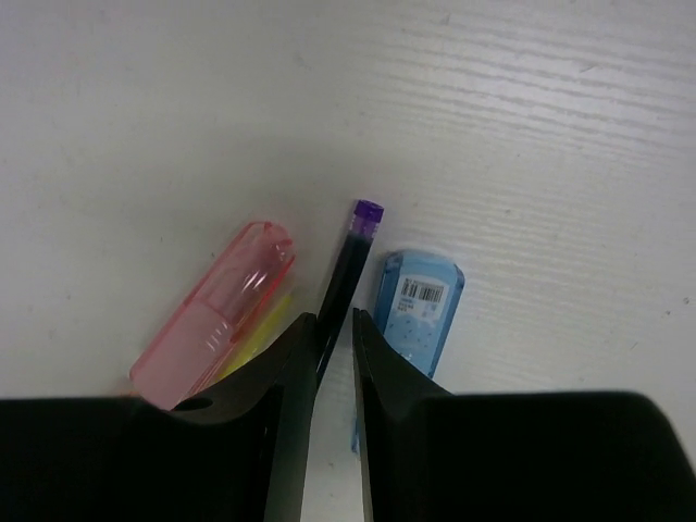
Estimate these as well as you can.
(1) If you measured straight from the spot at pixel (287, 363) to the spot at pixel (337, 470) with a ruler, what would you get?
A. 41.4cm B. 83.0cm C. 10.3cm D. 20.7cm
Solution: C. 10.3cm
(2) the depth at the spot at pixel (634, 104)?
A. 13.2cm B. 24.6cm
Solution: A. 13.2cm
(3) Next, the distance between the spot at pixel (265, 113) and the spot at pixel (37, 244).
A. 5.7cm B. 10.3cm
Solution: B. 10.3cm
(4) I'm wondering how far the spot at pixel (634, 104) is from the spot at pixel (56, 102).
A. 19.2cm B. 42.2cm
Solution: A. 19.2cm
